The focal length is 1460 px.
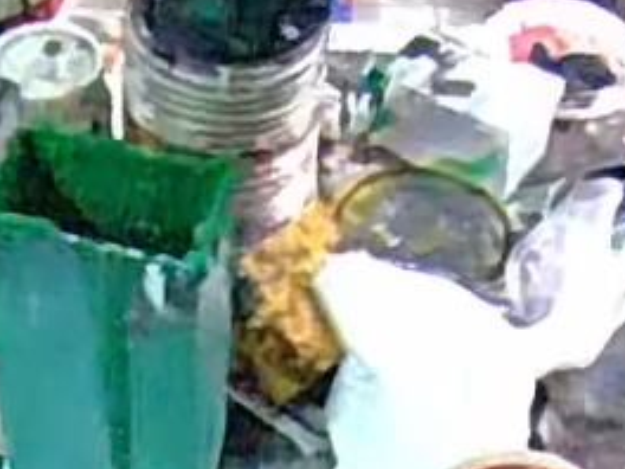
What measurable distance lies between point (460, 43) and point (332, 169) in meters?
0.114

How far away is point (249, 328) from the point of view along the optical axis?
0.697m

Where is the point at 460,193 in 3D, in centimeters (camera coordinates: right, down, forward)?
(8.6, -2.4, 85.0)

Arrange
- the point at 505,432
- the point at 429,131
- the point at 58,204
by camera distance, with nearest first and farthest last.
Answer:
1. the point at 58,204
2. the point at 505,432
3. the point at 429,131

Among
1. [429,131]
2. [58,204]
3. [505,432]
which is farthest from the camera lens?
[429,131]

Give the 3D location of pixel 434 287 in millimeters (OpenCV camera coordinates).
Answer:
(62, 27, 752)

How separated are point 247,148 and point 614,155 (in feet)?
0.881

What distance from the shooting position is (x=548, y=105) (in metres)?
0.891

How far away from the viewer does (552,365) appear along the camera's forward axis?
29.55 inches

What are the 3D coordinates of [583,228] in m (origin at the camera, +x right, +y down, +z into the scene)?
(0.145, -0.003, 0.791)

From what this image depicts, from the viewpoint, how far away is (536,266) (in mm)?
779

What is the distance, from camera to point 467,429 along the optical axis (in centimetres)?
68.8

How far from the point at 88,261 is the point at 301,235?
0.615ft

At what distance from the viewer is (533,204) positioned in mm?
857

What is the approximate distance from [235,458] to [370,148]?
0.745ft

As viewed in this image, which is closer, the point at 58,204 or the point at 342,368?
the point at 58,204

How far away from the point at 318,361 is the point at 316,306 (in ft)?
0.089

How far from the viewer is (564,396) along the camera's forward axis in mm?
744

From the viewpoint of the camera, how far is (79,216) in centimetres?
59.6

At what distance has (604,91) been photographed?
90.7cm

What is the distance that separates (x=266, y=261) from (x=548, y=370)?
0.512ft

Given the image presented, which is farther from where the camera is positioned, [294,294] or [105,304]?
[294,294]
